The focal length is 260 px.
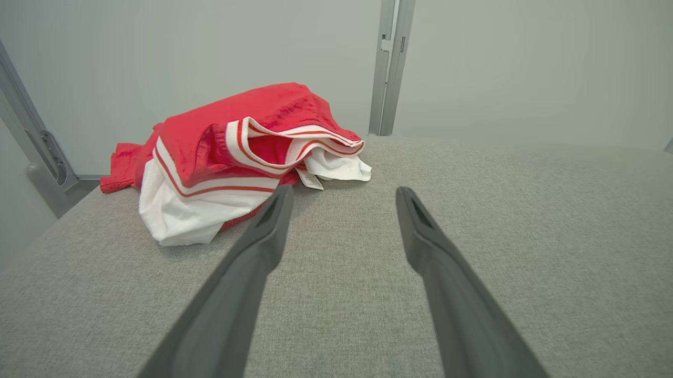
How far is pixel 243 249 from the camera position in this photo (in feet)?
0.244

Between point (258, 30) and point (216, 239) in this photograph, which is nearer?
point (216, 239)

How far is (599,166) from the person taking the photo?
391 millimetres

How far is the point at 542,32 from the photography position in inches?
24.66

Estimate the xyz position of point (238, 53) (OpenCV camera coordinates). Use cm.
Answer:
(-25.6, -33.0, 66.0)

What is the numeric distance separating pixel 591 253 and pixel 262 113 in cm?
35.0

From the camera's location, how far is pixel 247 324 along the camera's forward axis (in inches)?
2.61

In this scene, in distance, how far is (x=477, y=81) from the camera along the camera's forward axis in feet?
2.293

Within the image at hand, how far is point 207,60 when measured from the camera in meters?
0.669

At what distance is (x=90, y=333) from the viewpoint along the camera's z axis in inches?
6.75

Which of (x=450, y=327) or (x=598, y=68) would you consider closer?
(x=450, y=327)

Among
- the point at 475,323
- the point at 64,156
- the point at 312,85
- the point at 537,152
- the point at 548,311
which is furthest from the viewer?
the point at 64,156

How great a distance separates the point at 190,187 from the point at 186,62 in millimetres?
638

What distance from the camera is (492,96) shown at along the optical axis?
0.722 meters

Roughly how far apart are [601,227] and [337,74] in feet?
2.014

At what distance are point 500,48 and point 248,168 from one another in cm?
73.7

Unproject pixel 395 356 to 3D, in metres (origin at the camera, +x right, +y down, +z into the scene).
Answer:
(0.039, 0.120, 0.169)

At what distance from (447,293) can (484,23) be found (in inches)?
30.34

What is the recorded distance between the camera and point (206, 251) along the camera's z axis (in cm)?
23.0

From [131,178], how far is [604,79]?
1128 mm

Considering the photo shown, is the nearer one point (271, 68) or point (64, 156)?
point (271, 68)

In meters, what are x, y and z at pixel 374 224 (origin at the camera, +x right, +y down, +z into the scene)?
(0.039, 0.045, 0.261)

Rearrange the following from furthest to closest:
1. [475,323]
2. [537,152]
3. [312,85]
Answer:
[312,85] > [537,152] > [475,323]
